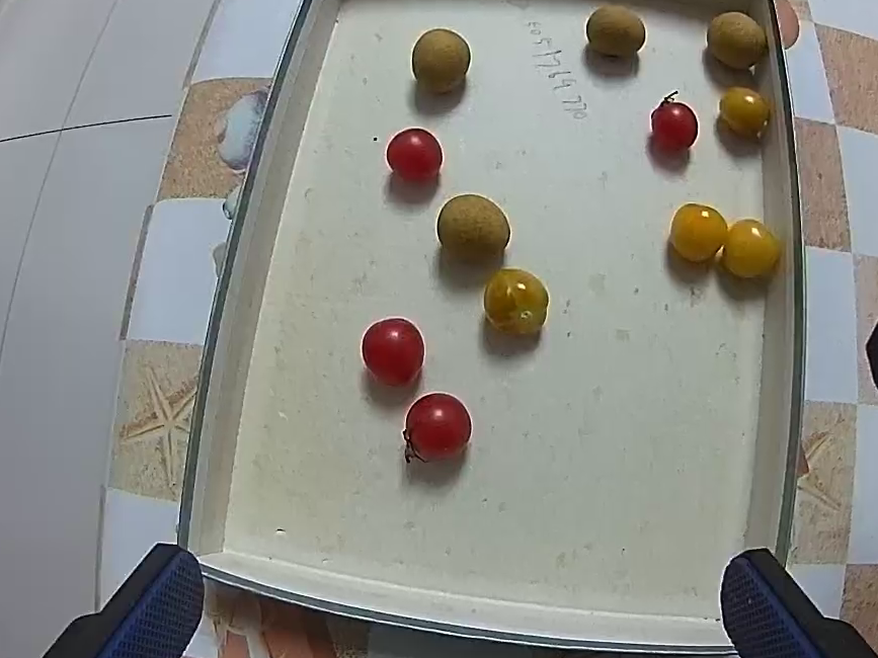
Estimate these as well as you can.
The breadth of the small glossy yellow cherry tomato seen at [516, 298] is about twenty-three millimetres.
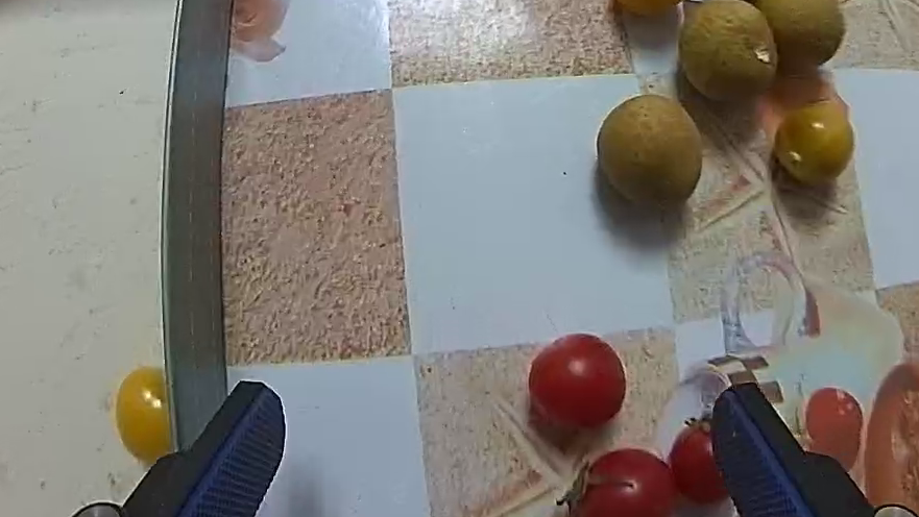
The breadth of the red cherry tomato seen at [574, 382] is about twenty-one millimetres.
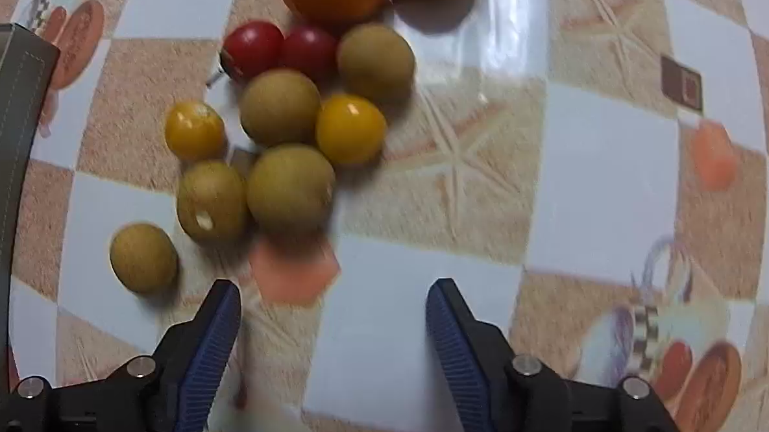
The breadth of the yellow cherry tomato seen at [350, 127] is about twenty-one millimetres.
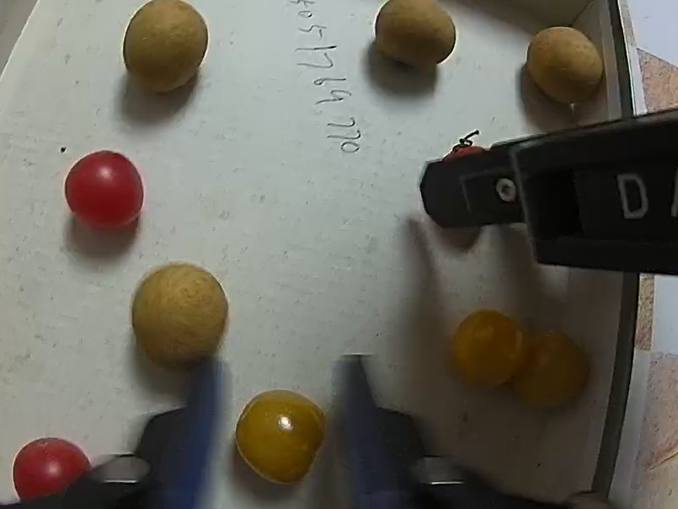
The breadth of the stray yellow fruit seen at [279, 432] is about twenty millimetres.
